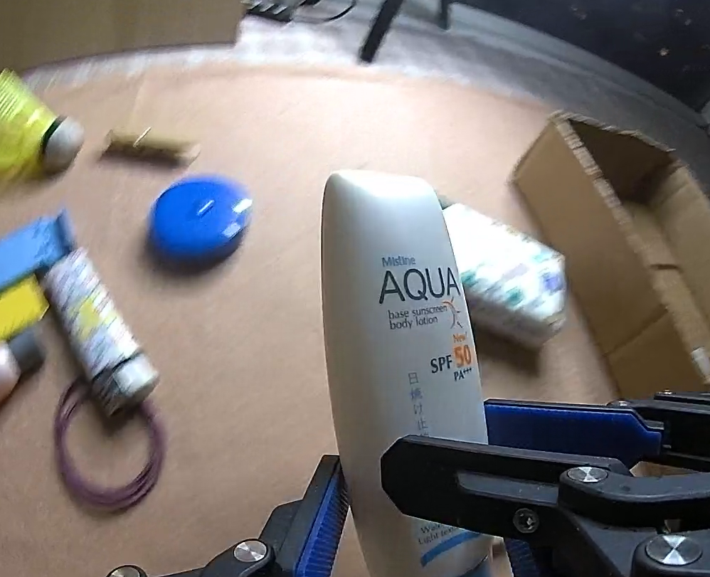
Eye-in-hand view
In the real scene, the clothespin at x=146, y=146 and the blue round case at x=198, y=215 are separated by 74 mm, point to point.
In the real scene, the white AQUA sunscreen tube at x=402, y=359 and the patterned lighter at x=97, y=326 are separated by 134 mm, point to point.
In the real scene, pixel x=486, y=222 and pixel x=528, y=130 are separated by 194 mm, point to point.
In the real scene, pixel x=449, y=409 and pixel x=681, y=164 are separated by 363 mm, point to point.
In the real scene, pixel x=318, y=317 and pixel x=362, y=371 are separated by 102 mm, point to point.
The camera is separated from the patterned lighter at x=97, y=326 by 161 mm.
